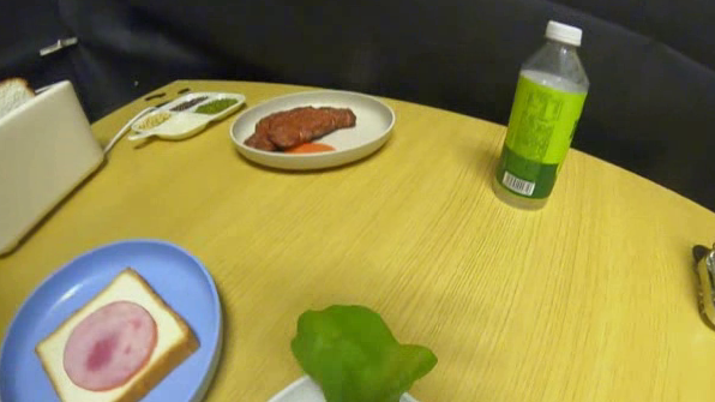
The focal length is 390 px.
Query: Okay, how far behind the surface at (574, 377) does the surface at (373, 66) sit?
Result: 42.5 cm
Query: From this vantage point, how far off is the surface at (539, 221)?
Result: 35.4 cm
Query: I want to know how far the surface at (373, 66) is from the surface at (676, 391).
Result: 64.0 cm
